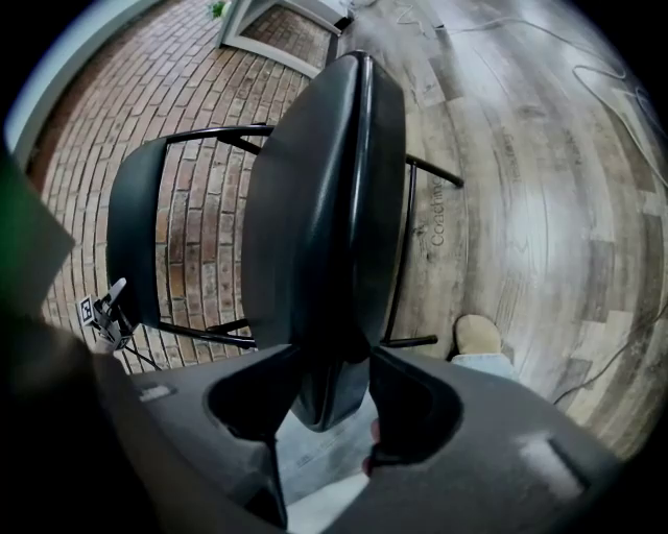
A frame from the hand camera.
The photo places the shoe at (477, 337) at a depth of 296 millimetres.
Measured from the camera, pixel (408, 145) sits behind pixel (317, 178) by 350 millimetres.
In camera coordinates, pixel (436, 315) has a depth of 390 millimetres.
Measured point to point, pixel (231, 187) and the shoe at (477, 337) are 894 millimetres apart.
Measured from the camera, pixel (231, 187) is 489 millimetres away.
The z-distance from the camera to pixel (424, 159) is 396 millimetres.
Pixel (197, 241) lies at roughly 436 millimetres from the camera.
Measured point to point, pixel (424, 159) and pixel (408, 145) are 87 millimetres apart.
